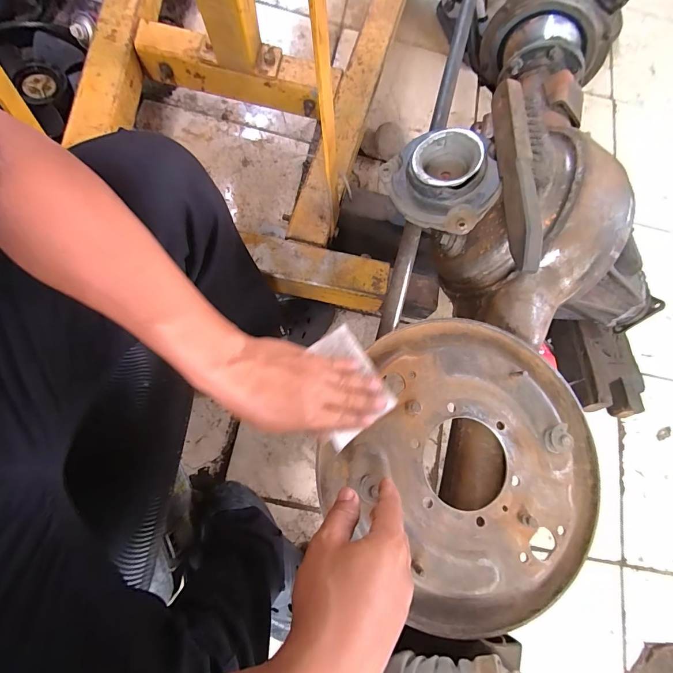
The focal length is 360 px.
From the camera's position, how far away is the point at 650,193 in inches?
35.57

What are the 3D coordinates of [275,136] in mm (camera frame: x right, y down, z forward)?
(-145, -473, 854)

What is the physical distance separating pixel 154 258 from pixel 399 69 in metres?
0.947

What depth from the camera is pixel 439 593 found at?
13.34 inches

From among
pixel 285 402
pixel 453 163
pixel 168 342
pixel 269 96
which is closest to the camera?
pixel 168 342

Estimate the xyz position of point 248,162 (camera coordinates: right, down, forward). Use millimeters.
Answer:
(-203, -398, 826)

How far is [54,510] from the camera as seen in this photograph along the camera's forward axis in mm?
304

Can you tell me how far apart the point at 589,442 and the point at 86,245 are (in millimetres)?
508

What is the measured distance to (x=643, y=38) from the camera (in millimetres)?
986

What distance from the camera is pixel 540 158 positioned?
0.390 m

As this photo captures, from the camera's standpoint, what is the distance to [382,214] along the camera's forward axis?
667 millimetres

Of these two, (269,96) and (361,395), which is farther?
(269,96)

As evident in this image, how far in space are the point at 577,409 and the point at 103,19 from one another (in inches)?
38.63

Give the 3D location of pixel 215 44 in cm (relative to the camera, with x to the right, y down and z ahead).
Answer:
(-21.3, -51.7, 63.7)

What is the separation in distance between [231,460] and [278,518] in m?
0.136

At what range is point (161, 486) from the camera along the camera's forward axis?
0.462 m

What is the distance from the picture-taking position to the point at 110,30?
652 mm

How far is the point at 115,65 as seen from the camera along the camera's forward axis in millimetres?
630

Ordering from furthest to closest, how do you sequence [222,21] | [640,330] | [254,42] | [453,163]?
[640,330] > [254,42] > [222,21] > [453,163]

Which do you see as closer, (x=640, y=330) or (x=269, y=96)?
(x=269, y=96)

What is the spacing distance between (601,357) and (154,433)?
68.1 cm

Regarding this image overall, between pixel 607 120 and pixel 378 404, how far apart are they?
3.605ft

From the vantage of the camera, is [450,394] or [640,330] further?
[640,330]
